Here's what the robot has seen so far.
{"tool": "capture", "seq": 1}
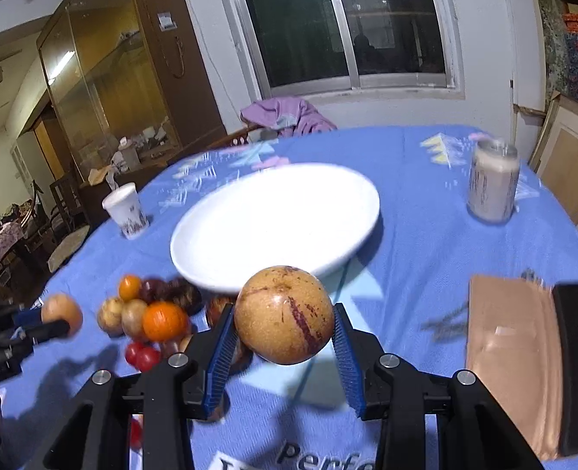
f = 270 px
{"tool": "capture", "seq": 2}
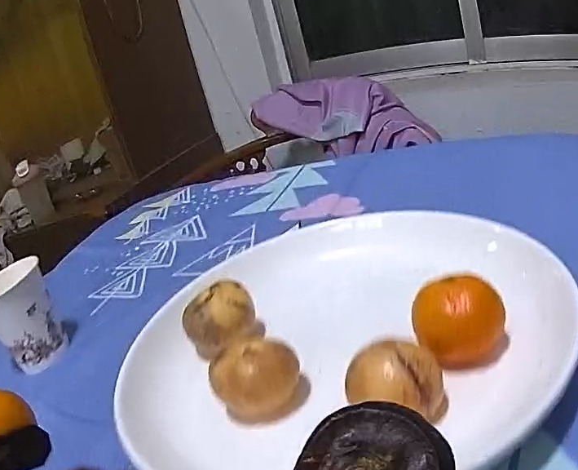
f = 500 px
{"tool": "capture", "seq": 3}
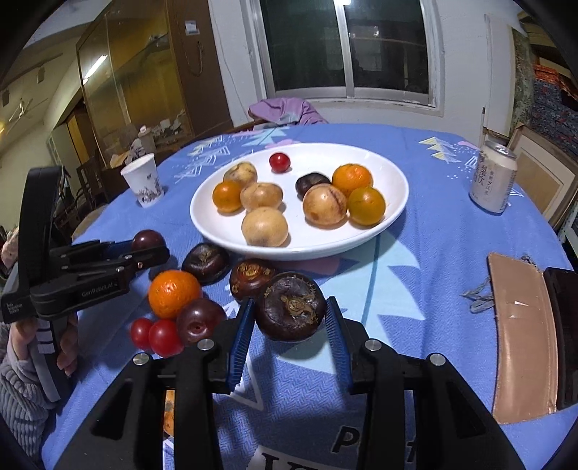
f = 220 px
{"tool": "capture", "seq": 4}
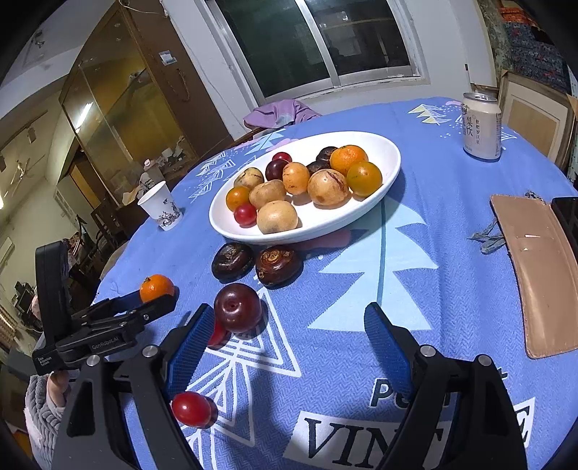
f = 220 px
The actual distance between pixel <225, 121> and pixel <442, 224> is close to 1.582 metres.
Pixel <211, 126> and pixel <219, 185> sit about 1.099 metres from each other.
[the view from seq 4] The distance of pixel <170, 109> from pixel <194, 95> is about 0.256 metres.
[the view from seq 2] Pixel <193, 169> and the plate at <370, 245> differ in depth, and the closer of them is the plate at <370, 245>.
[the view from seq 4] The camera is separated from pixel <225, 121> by 1.351 metres.
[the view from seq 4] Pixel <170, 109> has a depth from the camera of 0.928 metres.
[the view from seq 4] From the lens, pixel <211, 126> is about 1.251 metres away.
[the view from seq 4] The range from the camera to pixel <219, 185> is 0.453 metres.
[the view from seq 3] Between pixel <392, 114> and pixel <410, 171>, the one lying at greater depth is pixel <392, 114>.
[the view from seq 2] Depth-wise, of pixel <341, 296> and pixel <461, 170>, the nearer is pixel <341, 296>.
